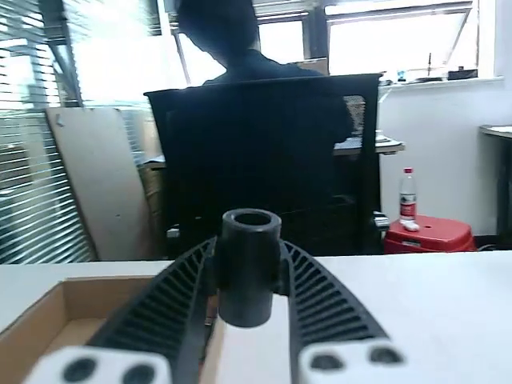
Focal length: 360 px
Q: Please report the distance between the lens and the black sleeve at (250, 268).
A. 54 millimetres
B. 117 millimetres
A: B
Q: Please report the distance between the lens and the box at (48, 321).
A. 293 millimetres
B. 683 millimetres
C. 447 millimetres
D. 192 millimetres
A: A
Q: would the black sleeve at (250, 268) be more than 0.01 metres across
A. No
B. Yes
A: B
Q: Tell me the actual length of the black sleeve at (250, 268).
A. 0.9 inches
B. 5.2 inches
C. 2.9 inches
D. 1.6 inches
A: D
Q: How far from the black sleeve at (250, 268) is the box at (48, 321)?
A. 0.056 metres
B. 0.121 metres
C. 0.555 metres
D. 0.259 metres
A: D
